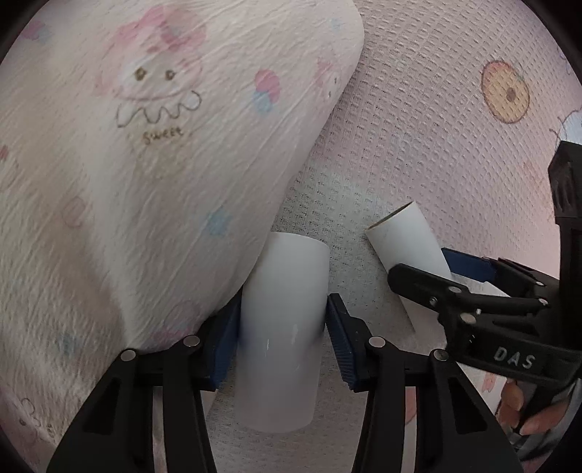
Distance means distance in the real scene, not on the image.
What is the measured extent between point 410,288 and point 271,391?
91 millimetres

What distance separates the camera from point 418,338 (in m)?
0.135

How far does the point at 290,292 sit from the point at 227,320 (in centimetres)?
3.1

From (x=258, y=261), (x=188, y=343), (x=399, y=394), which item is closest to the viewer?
(x=399, y=394)

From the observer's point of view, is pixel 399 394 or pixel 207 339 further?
pixel 207 339

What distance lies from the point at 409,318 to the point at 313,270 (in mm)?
88

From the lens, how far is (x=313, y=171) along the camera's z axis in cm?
14.0

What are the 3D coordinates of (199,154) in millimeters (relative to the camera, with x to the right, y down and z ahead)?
(-28, -27, 62)

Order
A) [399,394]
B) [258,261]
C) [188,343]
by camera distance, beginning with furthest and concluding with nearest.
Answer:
[258,261] → [188,343] → [399,394]

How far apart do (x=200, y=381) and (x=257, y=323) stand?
4.1 centimetres

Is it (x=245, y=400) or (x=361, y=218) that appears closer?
(x=245, y=400)

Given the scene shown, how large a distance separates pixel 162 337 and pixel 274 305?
0.052m

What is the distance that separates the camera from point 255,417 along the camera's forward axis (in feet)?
0.284

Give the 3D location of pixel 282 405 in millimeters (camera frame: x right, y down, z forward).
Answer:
(-4, 78, 87)

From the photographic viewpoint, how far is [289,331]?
3.74 inches

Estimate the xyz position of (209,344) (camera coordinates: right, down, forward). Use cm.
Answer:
(-3.1, 3.9, 7.5)

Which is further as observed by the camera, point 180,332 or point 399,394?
point 180,332

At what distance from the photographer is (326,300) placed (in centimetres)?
11.2

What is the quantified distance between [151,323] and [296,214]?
0.100m

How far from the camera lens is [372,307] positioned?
0.438 feet

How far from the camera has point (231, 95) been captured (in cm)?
6.1

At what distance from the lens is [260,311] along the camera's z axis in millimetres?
98

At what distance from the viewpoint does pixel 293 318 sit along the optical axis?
0.097m
